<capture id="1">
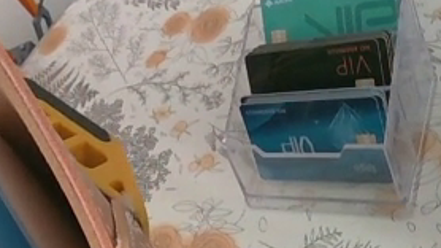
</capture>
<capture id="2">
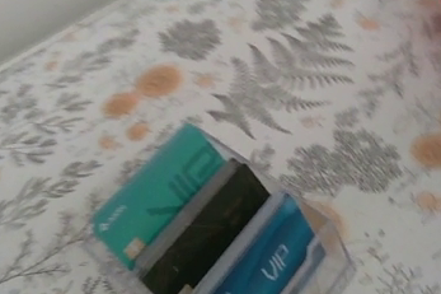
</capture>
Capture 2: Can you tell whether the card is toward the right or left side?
Left
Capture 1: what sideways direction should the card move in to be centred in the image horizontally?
Left
